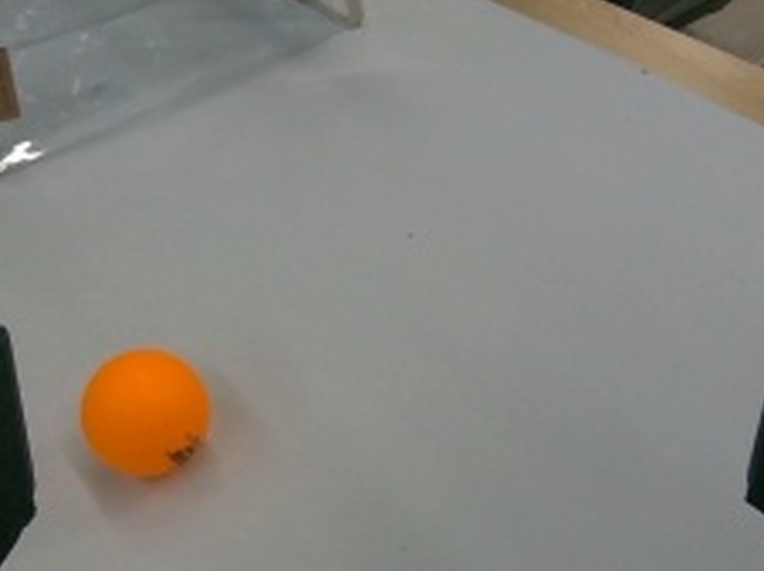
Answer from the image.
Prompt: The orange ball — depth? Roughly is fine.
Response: approximately 22 cm

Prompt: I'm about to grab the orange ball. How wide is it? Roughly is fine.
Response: approximately 4 cm

